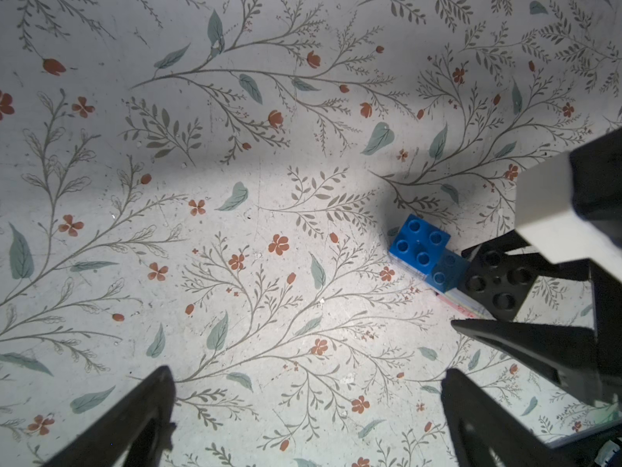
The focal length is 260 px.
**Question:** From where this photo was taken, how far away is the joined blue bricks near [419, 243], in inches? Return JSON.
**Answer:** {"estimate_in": 7.3}

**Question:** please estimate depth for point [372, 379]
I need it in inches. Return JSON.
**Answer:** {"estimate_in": 9.9}

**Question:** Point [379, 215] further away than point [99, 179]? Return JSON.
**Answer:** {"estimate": true}

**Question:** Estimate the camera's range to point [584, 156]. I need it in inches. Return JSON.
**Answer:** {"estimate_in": 3.6}

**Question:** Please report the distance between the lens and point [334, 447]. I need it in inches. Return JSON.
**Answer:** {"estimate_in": 9.9}

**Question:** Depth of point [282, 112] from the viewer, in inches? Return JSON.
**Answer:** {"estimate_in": 8.1}

